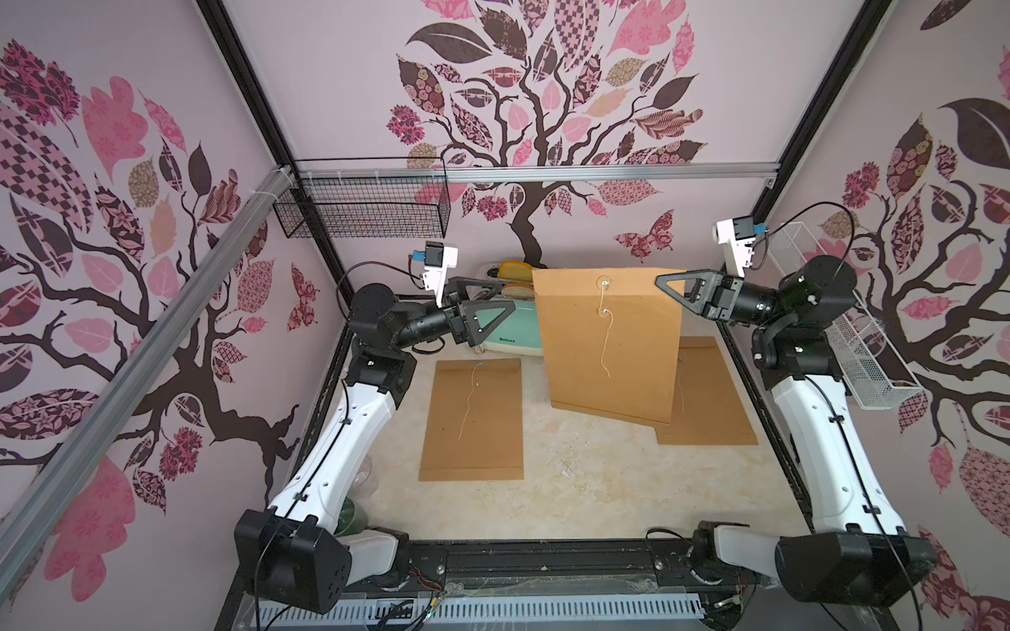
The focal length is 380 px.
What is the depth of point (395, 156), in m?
0.925
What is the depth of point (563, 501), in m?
0.844
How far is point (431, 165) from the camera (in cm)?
94.3
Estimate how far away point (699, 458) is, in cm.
90.0
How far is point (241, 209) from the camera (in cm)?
77.4
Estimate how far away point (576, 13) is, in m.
0.719
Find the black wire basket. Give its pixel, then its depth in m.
(407, 196), 0.951 m
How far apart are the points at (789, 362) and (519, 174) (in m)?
0.691
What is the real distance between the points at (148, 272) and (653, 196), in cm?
105.2
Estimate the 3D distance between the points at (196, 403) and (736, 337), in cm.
134.9
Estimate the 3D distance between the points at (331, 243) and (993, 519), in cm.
143.9
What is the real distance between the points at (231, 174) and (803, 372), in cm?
102.5
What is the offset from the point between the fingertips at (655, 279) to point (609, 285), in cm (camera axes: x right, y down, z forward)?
-6.3, 0.7, 2.3
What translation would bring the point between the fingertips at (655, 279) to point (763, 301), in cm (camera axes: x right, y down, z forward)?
13.1, 3.7, -4.8
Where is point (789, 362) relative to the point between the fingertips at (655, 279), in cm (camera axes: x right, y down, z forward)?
14.0, 11.8, -8.6
